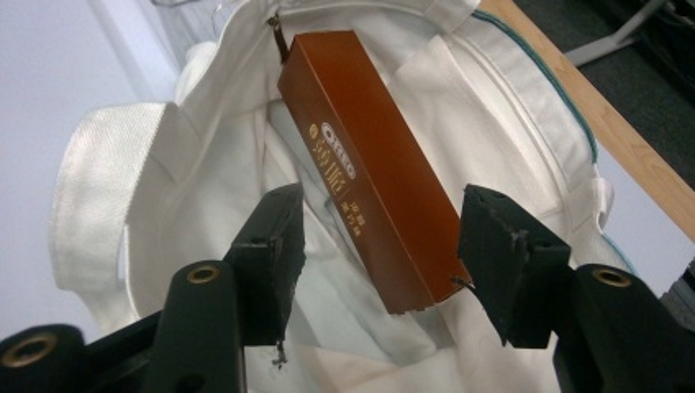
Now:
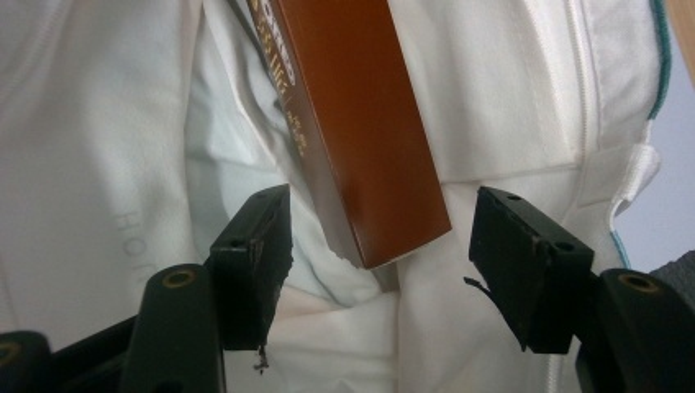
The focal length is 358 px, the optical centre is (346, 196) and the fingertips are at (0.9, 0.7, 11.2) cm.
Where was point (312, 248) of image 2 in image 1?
[371, 317]
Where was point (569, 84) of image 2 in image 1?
[534, 156]
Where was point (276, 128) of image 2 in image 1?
[331, 224]
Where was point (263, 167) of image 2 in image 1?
[322, 254]
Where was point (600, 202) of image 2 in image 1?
[586, 220]
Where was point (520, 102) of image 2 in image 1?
[505, 174]
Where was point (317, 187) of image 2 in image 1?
[371, 256]
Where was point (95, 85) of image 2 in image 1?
[208, 197]
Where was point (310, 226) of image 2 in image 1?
[367, 298]
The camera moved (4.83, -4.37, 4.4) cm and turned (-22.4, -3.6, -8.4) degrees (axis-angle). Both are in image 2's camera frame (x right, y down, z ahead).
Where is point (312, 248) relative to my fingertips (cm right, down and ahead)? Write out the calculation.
Same point in image 1: (371, 317)
Lens distortion: small
With the camera's turn undone = (371, 317) rotated by (22.4, 3.6, 8.4) degrees = (385, 177)
Parallax in x = 385 - 312 = 73 px
Pixels from centre = 385 - 346 = 39 px
Depth = (focal length × move right - pixels from centre × move ahead) / parallax = (358 × 4.83 - 39 × 4.4) / 73 = (1729.14 - 171.6) / 73 = 1557.54 / 73 = 21.3 cm
Right of the camera = (x - centre x) × depth / focal length = (312 - 346) × 21.3 / 358 = -2.0 cm
Down from the camera = (y - centre y) × depth / focal length = (248 - 196) × 21.3 / 358 = 3.1 cm
Offset = (right, down, depth) - fingertips = (-2.0, 3.1, 21.3) - (0.9, 0.7, 11.2) = (-2.9, 2.4, 10.1) cm
Between the fingers? no
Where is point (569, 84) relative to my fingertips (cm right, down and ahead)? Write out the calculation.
Same point in image 1: (534, 156)
Lens distortion: small
With the camera's turn undone = (534, 156) rotated by (22.4, 3.6, 8.4) degrees = (604, 32)
Parallax in y = 32 - 84 = -52 px
Pixels from centre = 32 - 196 = -164 px
Depth = (focal length × move down - pixels from centre × move ahead) / parallax = (358 × (-4.37) - (-164) × 4.4) / (-52) = (-1564.46 - (-721.6)) / (-52) = -842.86 / (-52) = 16.2 cm
Right of the camera = (x - centre x) × depth / focal length = (569 - 346) × 16.2 / 358 = 10.1 cm
Down from the camera = (y - centre y) × depth / focal length = (84 - 196) × 16.2 / 358 = -5.1 cm
Offset = (right, down, depth) - fingertips = (10.1, -5.1, 16.2) - (0.9, 0.7, 11.2) = (9.2, -5.8, 5.0) cm
Between the fingers? no
